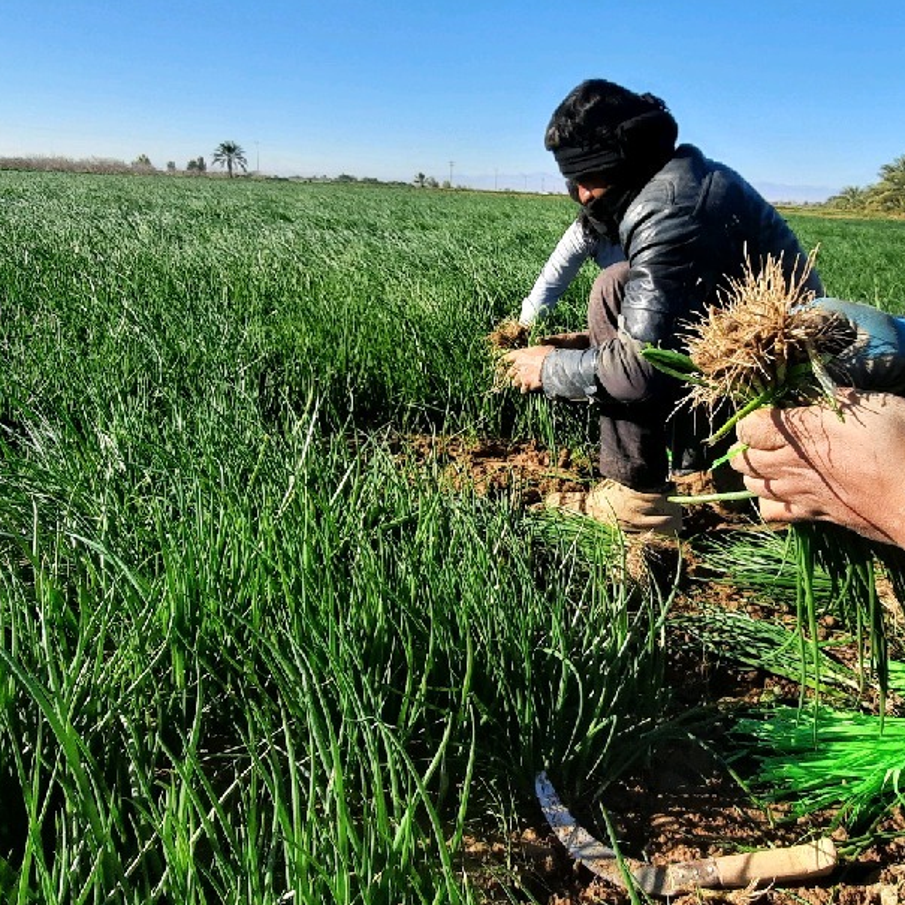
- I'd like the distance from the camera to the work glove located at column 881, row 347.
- about 933mm
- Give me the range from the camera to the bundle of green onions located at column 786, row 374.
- about 812mm
